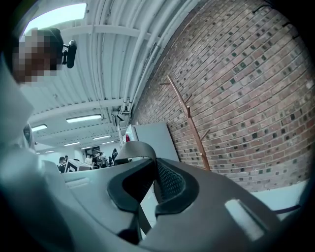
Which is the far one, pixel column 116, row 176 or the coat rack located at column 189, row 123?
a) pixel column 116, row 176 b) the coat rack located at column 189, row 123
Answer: b)
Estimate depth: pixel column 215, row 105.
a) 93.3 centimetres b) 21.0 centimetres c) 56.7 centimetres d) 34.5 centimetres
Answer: c)
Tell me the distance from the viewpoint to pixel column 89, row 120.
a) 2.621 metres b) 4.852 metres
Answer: a)
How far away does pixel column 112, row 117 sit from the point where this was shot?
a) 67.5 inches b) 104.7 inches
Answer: b)
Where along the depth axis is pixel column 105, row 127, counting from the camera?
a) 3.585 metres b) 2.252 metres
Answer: a)
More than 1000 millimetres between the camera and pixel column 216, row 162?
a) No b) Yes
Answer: a)
